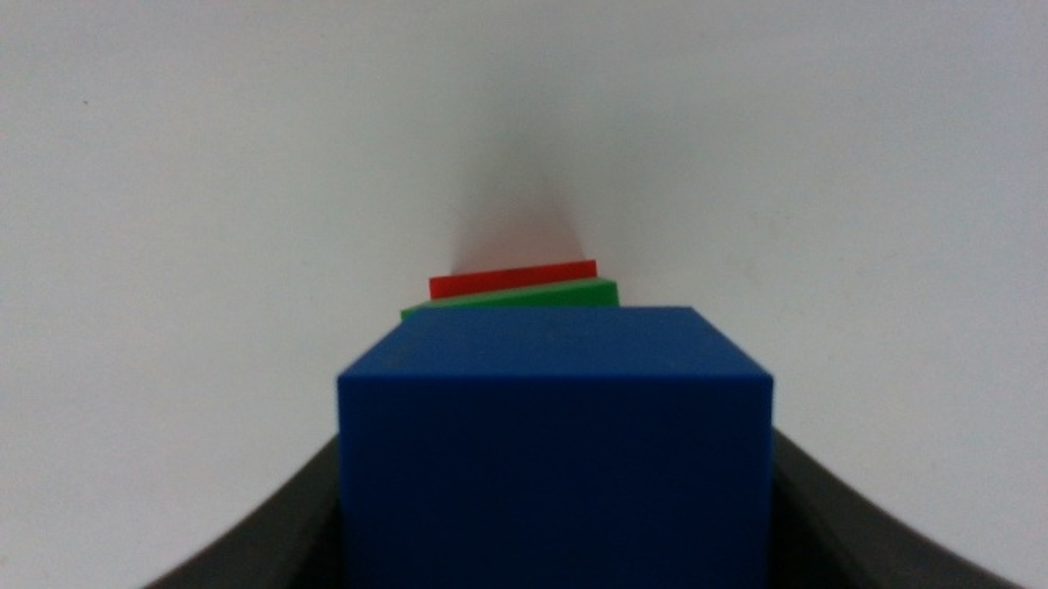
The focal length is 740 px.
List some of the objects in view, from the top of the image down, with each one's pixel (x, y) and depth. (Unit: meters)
- red block: [519, 277]; 0.256 m
- green block: [588, 292]; 0.232 m

